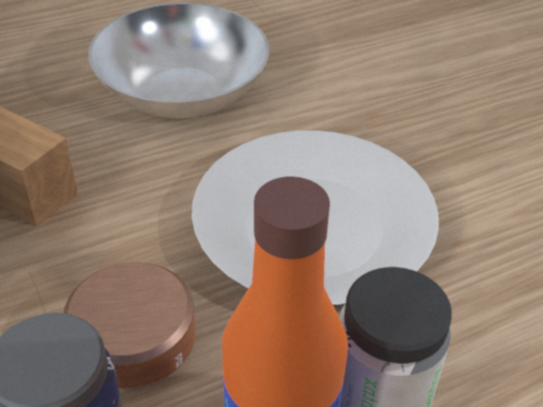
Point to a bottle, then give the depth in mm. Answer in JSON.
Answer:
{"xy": [286, 308], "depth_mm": 328}

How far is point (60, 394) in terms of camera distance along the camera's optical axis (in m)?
0.362

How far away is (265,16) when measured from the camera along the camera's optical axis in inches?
33.26

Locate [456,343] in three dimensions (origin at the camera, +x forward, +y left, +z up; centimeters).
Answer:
(53.9, -12.9, -9.8)

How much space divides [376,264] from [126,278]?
0.600ft

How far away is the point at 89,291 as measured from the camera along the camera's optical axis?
1.716 feet

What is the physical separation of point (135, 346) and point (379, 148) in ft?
0.900

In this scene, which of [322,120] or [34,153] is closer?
[34,153]

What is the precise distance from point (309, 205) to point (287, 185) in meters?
0.014

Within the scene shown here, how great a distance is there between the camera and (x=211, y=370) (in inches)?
20.52

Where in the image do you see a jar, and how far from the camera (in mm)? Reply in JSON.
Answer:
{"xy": [394, 338], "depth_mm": 390}

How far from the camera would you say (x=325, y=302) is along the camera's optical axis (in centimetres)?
34.3

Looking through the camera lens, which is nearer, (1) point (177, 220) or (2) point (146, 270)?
(2) point (146, 270)

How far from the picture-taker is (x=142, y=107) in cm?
67.0

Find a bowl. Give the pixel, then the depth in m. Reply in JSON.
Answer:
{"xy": [179, 58], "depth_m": 0.772}

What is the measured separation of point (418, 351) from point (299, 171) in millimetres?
288

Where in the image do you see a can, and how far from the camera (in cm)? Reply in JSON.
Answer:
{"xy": [138, 319], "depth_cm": 50.7}

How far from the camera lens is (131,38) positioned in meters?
0.757

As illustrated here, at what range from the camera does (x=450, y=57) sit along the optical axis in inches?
31.33

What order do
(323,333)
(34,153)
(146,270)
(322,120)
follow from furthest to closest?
(322,120) > (34,153) > (146,270) > (323,333)

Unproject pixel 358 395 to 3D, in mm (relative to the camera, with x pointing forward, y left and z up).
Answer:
(423, -47, -105)
